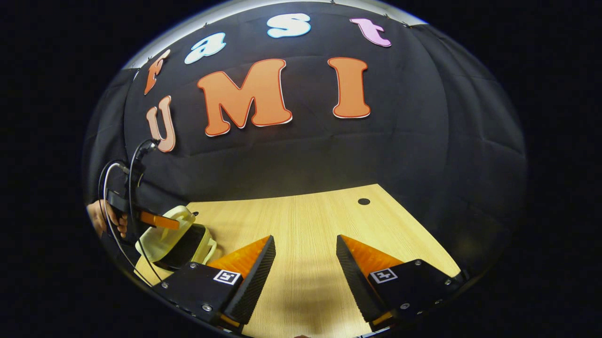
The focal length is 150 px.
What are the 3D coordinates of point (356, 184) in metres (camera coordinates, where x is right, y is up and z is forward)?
(0.274, -0.004, 0.697)

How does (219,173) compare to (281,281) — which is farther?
(219,173)

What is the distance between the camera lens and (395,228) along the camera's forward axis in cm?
46.7

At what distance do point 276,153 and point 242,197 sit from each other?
0.982 ft

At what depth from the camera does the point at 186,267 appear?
0.216 feet

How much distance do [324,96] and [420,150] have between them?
565 millimetres

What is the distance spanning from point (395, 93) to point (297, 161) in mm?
542

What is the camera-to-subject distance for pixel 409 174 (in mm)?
672

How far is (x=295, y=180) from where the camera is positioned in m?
0.665

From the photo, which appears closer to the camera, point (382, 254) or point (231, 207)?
point (382, 254)

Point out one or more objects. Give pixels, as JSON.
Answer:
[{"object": "suitcase", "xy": [165, 241]}]

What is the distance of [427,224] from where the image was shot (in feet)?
2.724

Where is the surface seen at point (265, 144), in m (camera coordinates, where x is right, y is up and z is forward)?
(-0.125, 0.169, 0.558)

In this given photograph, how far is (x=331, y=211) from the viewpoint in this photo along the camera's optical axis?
0.610 meters

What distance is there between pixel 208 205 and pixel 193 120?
1.628ft

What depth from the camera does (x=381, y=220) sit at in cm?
52.0

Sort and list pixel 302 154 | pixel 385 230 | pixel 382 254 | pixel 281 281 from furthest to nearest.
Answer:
1. pixel 302 154
2. pixel 385 230
3. pixel 281 281
4. pixel 382 254

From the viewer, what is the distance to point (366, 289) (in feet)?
0.204
